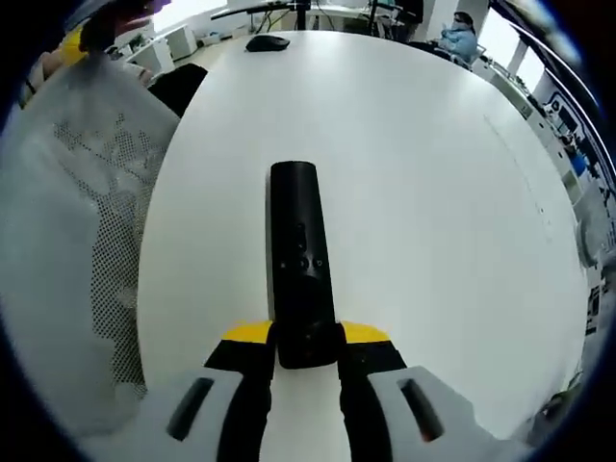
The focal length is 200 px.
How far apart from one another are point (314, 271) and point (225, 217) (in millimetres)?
86

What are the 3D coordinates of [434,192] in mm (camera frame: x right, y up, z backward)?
(128, 38, -171)

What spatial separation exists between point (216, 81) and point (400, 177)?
33.5cm

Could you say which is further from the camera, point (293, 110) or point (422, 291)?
point (293, 110)

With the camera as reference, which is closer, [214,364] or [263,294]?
[214,364]

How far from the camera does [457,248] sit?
0.489 ft

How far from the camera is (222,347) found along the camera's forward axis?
0.074 m

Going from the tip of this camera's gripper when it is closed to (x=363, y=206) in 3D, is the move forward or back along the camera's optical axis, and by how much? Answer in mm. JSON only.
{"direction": "forward", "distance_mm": 35}

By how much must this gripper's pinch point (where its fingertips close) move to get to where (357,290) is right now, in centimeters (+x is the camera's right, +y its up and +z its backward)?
(2.5, 1.3, -1.0)

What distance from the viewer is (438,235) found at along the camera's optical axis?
6.05 inches

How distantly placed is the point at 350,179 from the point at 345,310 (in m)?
0.110

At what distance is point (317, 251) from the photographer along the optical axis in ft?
0.440

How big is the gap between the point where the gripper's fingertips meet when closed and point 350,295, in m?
0.024

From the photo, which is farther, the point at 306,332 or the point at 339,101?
the point at 339,101

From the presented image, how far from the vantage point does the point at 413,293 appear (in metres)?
0.136

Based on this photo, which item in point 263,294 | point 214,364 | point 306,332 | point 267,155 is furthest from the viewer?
point 267,155

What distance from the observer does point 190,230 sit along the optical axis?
0.153m

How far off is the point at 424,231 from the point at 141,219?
271 mm

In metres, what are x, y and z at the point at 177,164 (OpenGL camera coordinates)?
(-0.141, 0.073, -0.180)

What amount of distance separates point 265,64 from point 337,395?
1.531 feet

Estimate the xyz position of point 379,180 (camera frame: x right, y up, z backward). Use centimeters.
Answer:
(6.7, 4.6, -17.3)

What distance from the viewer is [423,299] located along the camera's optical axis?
13.4 centimetres

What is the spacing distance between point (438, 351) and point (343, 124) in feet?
0.796

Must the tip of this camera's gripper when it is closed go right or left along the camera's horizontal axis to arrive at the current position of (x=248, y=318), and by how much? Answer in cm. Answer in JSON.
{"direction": "left", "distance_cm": 5.2}

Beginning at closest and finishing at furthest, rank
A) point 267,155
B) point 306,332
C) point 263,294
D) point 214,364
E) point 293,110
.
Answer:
point 214,364 → point 306,332 → point 263,294 → point 267,155 → point 293,110

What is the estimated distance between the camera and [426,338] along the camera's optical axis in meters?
0.122

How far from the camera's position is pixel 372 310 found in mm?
132
